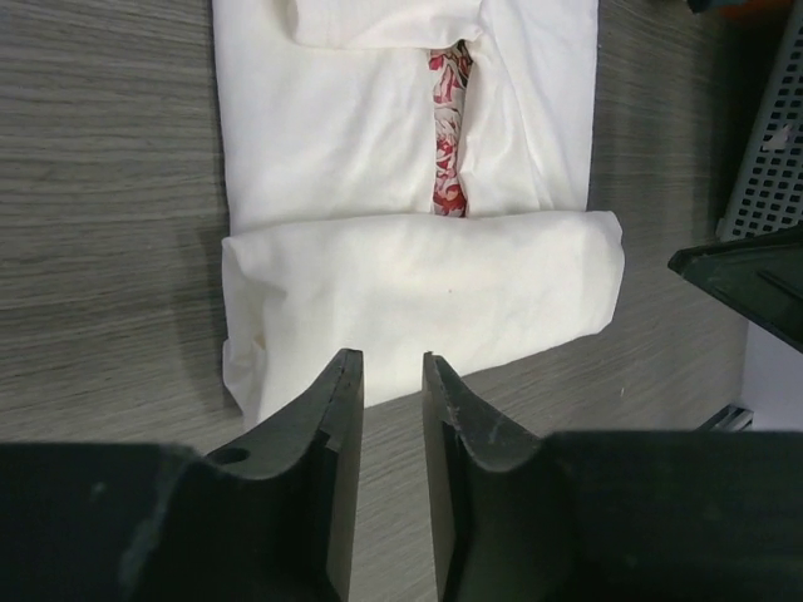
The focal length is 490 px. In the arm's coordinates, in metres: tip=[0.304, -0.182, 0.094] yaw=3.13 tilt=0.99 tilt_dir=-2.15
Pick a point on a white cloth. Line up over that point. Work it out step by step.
White cloth: pixel (339, 260)
Where the gripper would land: (315, 343)
Error right in the image ≈ 0.014 m
Error up in the image ≈ 0.031 m
Image right, in the arm's axes = (cos(yaw), sin(yaw)) = (cos(3.13), sin(3.13)) = (-1.000, 0.012)
Image up, in the arm's axes = (-sin(yaw), cos(yaw)) = (-0.012, -1.000)
Move = error right × image right + error up × image up = 0.014 × (-1.000, 0.012) + 0.031 × (-0.012, -1.000) = (-0.014, -0.031) m
New position = tip + move = (0.304, -0.182) + (-0.014, -0.031) = (0.290, -0.213) m
Distance to move = √((-0.014)² + (-0.031)²) = 0.034 m
Lined up before the move (within 0.02 m)? 0.034 ≥ 0.02, so no
